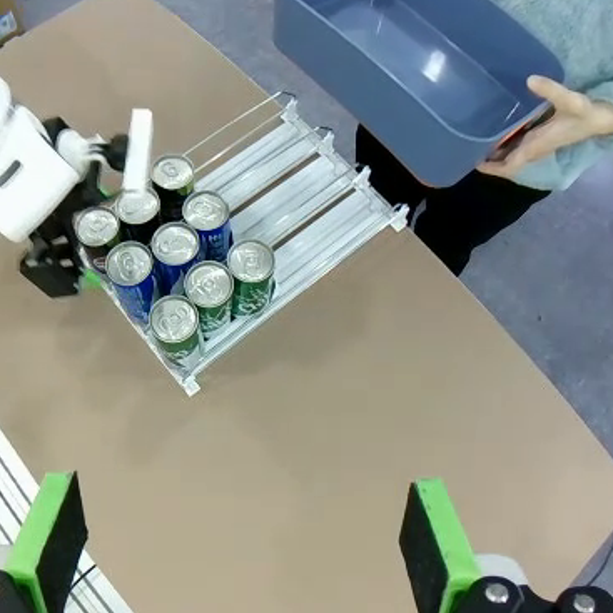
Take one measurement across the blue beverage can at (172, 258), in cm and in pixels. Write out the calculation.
Real size ≈ 4.8 cm
Edges: (155, 262), (199, 252)
Size in pixels = sqrt((199 - 155)^2 + (262 - 252)^2) = 45 px
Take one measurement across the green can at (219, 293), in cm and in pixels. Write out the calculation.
Real size ≈ 4.4 cm
Edges: (195, 304), (233, 288)
Size in pixels = sqrt((233 - 195)^2 + (304 - 288)^2) = 41 px
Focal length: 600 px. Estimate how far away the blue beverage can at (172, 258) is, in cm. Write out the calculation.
Depth = focal length * real size / size in pixels = 600 * 4.8 / 45 = 64.0 cm
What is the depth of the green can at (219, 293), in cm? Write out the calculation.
Depth = focal length * real size / size in pixels = 600 * 4.4 / 41 = 64.4 cm
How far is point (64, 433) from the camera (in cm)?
72.1
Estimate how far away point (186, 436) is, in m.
0.719
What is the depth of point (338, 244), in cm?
78.9
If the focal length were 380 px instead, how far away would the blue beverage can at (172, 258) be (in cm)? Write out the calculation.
Depth = focal length * real size / size in pixels = 380 * 4.8 / 45 = 40.5 cm
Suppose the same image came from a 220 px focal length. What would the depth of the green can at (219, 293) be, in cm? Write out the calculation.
Depth = focal length * real size / size in pixels = 220 * 4.4 / 41 = 23.6 cm
